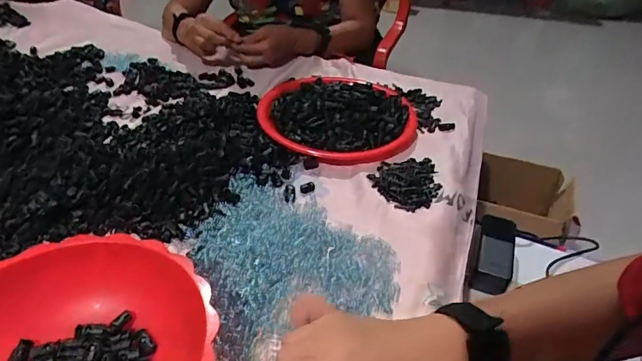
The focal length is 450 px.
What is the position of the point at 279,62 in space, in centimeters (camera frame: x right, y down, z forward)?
(-9.2, -26.6, 100.9)

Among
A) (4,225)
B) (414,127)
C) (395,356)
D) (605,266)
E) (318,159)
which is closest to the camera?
(395,356)

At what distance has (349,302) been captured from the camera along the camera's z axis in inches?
18.92

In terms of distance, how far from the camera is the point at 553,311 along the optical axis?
372 millimetres

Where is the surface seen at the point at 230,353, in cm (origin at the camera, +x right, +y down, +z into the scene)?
(-8.6, 16.4, 42.6)

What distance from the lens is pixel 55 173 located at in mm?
576

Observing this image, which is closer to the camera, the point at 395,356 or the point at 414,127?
the point at 395,356

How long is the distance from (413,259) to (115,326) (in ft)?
1.068

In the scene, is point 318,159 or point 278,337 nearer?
point 278,337

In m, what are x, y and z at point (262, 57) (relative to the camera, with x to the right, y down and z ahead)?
(-0.121, -0.256, 0.933)

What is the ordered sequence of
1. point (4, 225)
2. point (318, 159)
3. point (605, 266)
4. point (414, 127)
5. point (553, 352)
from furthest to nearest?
point (414, 127) → point (318, 159) → point (4, 225) → point (605, 266) → point (553, 352)

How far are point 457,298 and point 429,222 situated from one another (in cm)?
9.8

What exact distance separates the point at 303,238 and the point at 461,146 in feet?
1.075

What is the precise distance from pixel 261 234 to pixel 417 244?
188mm

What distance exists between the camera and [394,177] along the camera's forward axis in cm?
62.8

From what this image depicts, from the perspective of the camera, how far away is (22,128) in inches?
26.45

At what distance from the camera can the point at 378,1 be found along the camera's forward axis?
1.257 meters

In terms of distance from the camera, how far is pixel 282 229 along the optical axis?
0.555 m

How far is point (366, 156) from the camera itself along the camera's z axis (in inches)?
26.50

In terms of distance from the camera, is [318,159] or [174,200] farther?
[318,159]

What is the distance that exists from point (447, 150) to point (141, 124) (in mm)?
499

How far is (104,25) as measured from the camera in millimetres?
1101

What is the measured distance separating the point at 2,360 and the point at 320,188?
0.398 metres
